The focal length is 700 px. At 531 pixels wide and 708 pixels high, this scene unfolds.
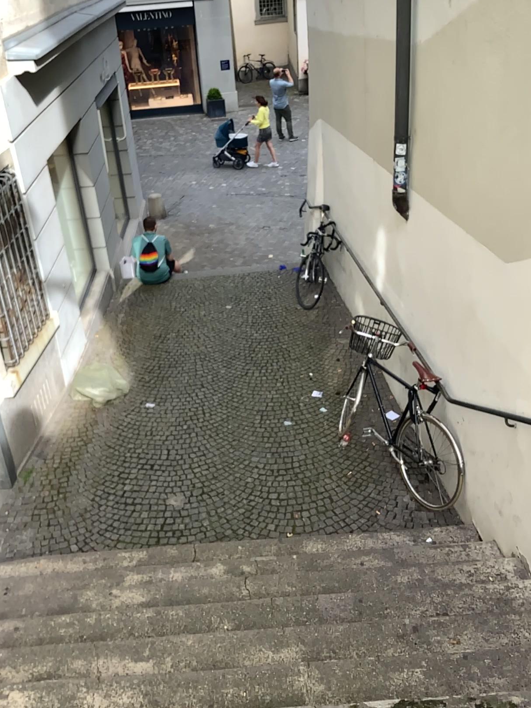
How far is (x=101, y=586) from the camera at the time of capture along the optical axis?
13.5ft

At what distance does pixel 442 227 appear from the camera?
458 centimetres

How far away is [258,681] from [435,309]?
284 centimetres

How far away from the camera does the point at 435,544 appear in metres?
4.35

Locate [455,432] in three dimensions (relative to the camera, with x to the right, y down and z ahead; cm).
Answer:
(129, 53, 479)

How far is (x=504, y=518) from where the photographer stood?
13.2 ft

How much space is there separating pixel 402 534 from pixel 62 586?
2.13m

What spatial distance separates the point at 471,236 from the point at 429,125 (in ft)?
3.19

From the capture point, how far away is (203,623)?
3.50m

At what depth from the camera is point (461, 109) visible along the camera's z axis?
3.98 meters

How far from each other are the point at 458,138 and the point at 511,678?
285cm

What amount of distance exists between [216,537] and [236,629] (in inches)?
62.4

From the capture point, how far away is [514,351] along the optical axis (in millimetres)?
3760

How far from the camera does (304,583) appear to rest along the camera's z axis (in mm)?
3879

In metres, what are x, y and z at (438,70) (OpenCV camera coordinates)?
(1.08, -1.77, 4.30)

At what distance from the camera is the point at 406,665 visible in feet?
9.60

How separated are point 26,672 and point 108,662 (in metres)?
0.35

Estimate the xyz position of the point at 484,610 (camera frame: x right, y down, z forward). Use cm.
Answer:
(104, 121, 339)
